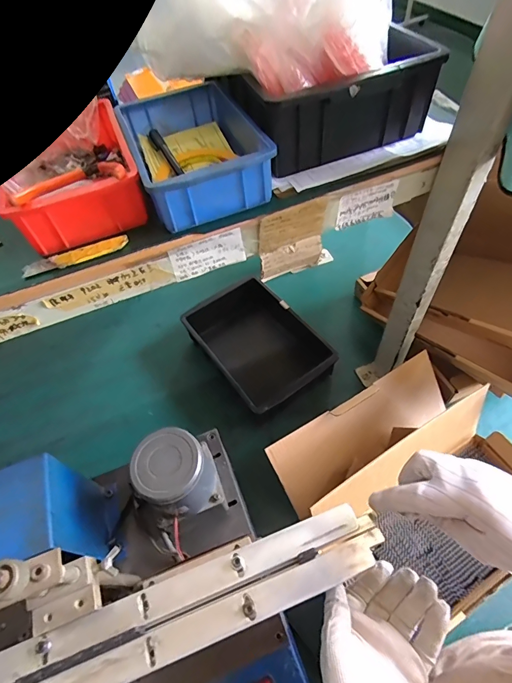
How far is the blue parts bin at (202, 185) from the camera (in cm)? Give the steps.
Edges: (143, 186), (273, 142)
True size across the line of sight ≈ 15.6 cm
Apparent size = √((273 - 143)² + (186 - 142)²) = 137 px
Focal length ≈ 380 px
Distance from the camera = focal length · true size / apparent size = 380 · 15.6 / 137 = 43.3 cm
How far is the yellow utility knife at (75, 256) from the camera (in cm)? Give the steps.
Edges: (22, 273), (128, 241)
True size across the line of sight ≈ 11.4 cm
Apparent size = √((128 - 22)² + (273 - 241)²) = 111 px
Distance from the camera = focal length · true size / apparent size = 380 · 11.4 / 111 = 39.0 cm
